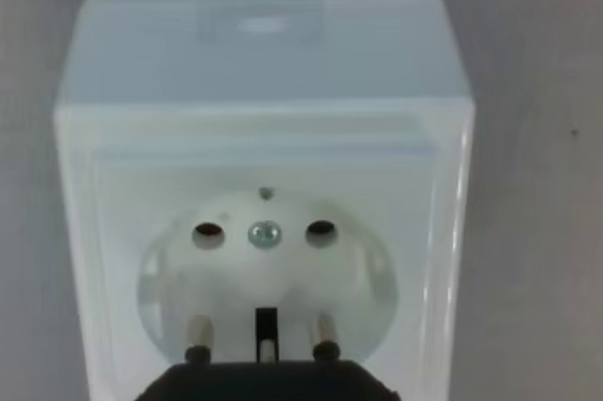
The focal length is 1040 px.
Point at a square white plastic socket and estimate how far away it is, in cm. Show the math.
Location: (266, 141)
Endpoints: (67, 204), (465, 200)
Apparent span = sqrt((465 - 67)^2 + (204 - 200)^2) = 398 px
Physical span: about 5.8 cm
Depth = focal length * physical span / apparent span = 1040 * 5.8 / 398 = 15.2 cm
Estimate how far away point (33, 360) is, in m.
0.232
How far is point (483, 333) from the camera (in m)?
0.226
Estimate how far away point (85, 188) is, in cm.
15.0
